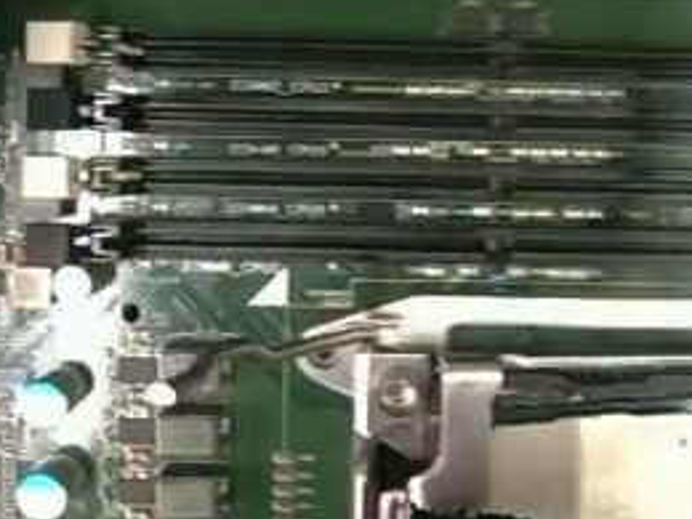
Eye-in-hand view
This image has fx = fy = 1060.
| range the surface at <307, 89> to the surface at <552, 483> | 0.076 m |
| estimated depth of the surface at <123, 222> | 0.174 m |
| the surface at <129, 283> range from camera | 0.181 m |
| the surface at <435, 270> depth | 0.179 m |
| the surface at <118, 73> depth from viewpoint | 0.170 m |
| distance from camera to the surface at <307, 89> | 0.175 m |
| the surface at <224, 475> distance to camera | 0.184 m |
